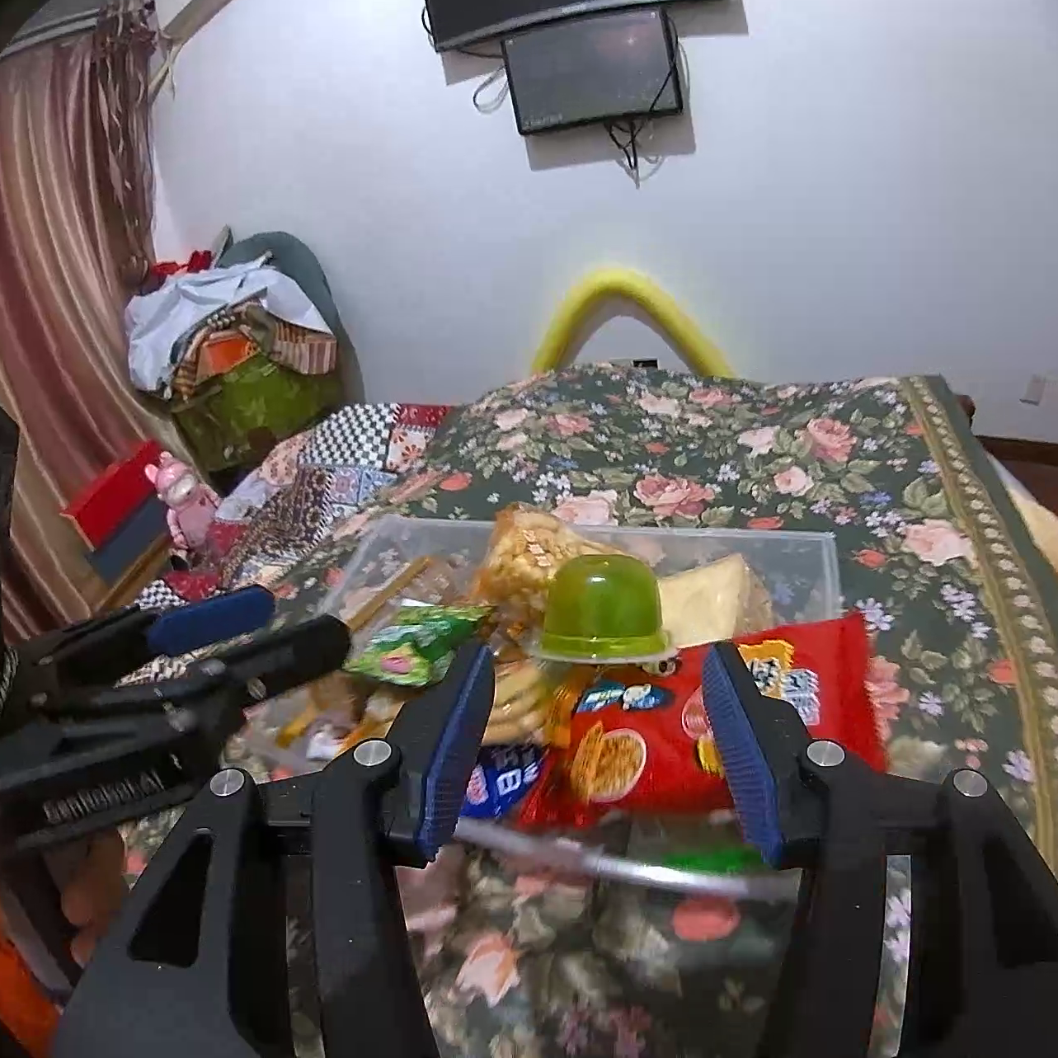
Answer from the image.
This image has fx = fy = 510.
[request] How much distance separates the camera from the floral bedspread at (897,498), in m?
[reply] Seen from the camera, the floral bedspread at (897,498) lies at a depth of 0.352 m.
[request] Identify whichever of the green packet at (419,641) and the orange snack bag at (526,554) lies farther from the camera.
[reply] Depth comparison of the green packet at (419,641) and the orange snack bag at (526,554): the farther is the orange snack bag.
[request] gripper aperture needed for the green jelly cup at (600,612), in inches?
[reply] The green jelly cup at (600,612) has a width of 1.8 in.
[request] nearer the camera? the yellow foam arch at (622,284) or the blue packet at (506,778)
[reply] Between the yellow foam arch at (622,284) and the blue packet at (506,778), the one closer to the camera is the blue packet.
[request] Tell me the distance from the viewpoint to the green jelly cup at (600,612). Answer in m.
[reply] The estimated depth of the green jelly cup at (600,612) from the camera is 0.187 m.
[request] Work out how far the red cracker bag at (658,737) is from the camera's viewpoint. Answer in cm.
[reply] The z-distance from the camera to the red cracker bag at (658,737) is 14.9 cm.
